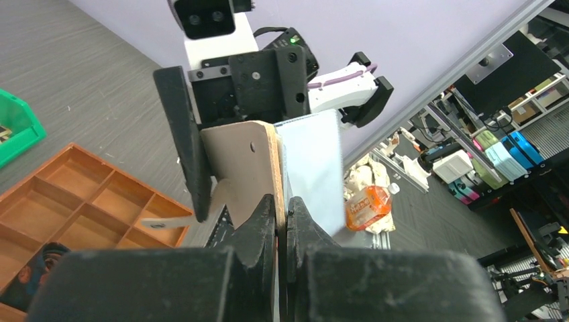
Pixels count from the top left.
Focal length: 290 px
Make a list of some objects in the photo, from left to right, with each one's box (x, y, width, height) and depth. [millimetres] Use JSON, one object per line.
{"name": "green plastic bin", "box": [0, 89, 46, 79], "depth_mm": 481}
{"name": "wooden compartment tray", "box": [0, 144, 193, 177], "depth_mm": 476}
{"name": "crumpled plastic bag", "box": [344, 155, 52, 78], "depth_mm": 1047}
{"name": "orange drink bottle", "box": [345, 183, 54, 48], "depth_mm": 876}
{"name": "white box", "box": [433, 150, 41, 34], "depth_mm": 4341}

